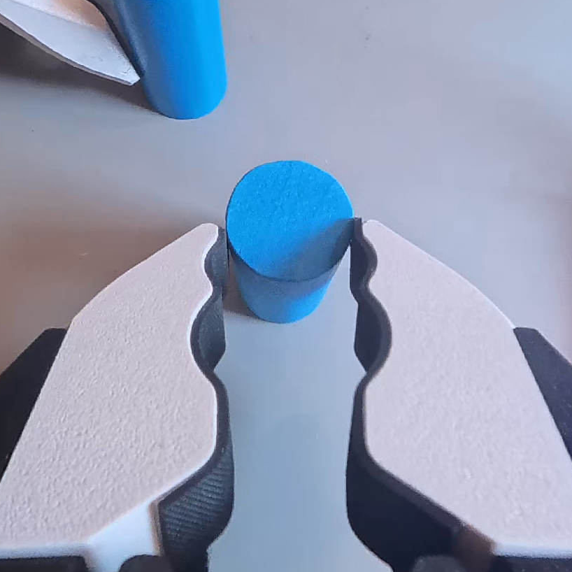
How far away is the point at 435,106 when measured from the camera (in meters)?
0.20

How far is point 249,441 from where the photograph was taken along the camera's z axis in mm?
176

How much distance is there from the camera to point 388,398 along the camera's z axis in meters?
0.08

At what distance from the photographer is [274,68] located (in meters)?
0.20

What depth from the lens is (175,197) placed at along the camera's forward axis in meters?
0.19

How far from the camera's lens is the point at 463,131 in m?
0.20

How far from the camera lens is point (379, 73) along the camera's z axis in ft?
0.68
